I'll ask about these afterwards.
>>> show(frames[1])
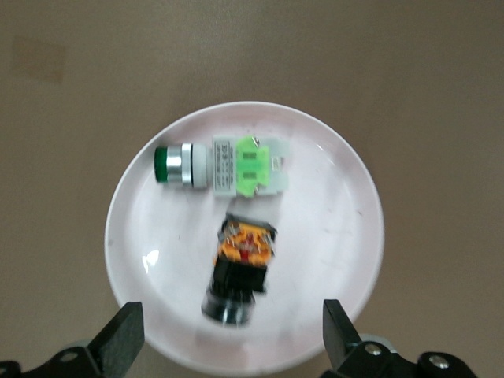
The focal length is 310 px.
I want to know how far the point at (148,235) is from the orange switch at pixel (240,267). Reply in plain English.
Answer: The point at (148,235) and the orange switch at pixel (240,267) are 6.7cm apart.
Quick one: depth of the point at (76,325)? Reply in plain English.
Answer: The distance from the camera to the point at (76,325) comes out to 21.0cm.
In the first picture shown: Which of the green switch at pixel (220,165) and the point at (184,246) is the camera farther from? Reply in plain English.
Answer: Ranking the green switch at pixel (220,165) and the point at (184,246) by depth, the farther comes out as the point at (184,246).
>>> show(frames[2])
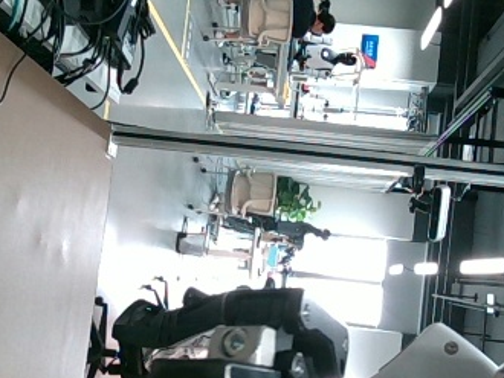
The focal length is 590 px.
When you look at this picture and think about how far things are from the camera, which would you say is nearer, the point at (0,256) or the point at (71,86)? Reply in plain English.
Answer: Between the point at (0,256) and the point at (71,86), the lens is nearest to the point at (0,256).
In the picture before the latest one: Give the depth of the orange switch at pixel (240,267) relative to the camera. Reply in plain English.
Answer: From where the picture was taken, the orange switch at pixel (240,267) is about 19.2cm away.
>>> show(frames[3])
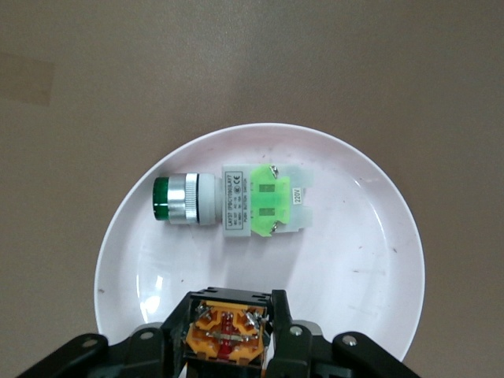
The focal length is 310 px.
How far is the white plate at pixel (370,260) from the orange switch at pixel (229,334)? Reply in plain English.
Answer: Going straight from the white plate at pixel (370,260) to the orange switch at pixel (229,334) covers 10.5cm.
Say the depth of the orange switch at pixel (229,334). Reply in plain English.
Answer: From the lens, the orange switch at pixel (229,334) is about 13.0cm away.
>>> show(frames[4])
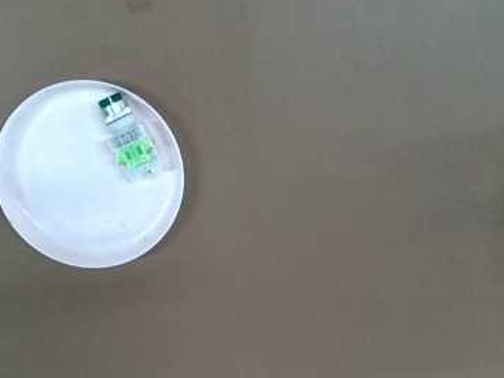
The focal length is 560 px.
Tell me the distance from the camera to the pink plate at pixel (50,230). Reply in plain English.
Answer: The z-distance from the camera to the pink plate at pixel (50,230) is 55.3cm.
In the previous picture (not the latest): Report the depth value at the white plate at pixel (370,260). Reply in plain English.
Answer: The white plate at pixel (370,260) is at a depth of 19.1cm.
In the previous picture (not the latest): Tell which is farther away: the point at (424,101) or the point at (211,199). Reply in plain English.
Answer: Of the point at (424,101) and the point at (211,199), the one with the larger depth is the point at (424,101).
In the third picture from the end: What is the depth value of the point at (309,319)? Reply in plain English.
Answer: The estimated depth of the point at (309,319) from the camera is 24.0cm.
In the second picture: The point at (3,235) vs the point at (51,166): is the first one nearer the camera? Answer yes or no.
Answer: yes
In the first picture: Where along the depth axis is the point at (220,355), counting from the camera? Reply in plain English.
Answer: Measured from the camera, the point at (220,355) is 21.7cm away.
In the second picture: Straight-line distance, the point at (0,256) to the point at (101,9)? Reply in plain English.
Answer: In the real scene, the point at (0,256) and the point at (101,9) are separated by 48.0cm, point to point.
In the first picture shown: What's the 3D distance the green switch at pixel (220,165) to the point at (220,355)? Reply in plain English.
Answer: The vector from the green switch at pixel (220,165) to the point at (220,355) has a length of 13.7cm.
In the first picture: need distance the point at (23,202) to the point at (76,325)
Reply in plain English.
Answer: Going straight from the point at (23,202) to the point at (76,325) covers 9.1cm.
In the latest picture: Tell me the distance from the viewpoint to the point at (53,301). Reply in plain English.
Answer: The point at (53,301) has a depth from the camera of 57.2cm.
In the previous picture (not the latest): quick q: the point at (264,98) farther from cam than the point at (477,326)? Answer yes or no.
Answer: no
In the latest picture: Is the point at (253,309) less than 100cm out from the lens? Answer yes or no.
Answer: yes
